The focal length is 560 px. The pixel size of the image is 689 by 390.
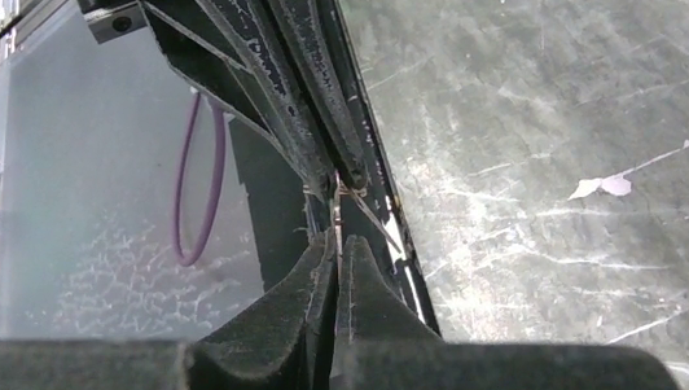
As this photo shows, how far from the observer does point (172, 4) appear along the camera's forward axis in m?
0.162

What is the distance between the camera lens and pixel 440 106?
387 millimetres

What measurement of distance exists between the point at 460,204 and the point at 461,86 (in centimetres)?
8.4

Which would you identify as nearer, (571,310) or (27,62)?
(571,310)

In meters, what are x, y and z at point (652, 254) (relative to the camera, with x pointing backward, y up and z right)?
(-0.290, -0.031, 0.162)

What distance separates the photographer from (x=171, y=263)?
495 mm

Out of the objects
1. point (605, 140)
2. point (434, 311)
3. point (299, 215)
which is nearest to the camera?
point (605, 140)

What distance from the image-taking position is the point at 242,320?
90mm

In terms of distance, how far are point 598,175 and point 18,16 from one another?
33.70 inches

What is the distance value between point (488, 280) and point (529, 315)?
0.031 meters

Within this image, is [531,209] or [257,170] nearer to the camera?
[531,209]

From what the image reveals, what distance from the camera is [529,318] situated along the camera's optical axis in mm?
317

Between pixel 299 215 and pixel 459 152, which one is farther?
pixel 299 215

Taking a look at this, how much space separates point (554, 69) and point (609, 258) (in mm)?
123

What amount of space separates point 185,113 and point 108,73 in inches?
6.61

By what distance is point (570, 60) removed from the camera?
0.343 m

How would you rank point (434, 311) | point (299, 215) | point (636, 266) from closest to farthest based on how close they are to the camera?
point (636, 266) → point (434, 311) → point (299, 215)

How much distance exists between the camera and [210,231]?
47.8cm

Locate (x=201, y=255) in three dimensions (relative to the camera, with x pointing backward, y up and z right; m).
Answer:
(-0.476, -0.051, -0.119)

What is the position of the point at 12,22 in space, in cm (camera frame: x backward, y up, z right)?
(-84.3, 25.8, -49.7)

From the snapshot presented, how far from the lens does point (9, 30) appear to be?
2.770 feet

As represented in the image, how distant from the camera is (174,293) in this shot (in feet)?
1.586

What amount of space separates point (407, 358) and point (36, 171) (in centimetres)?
74.2
